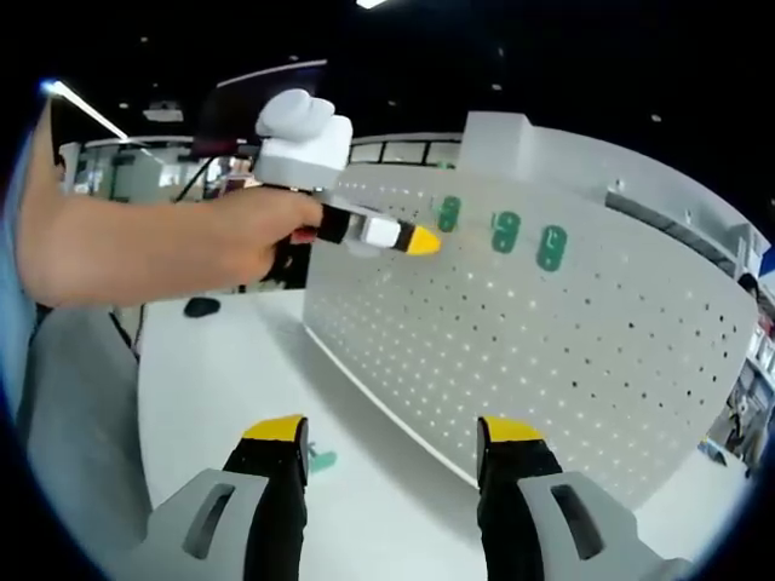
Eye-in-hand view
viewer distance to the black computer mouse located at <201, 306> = 48.4 cm
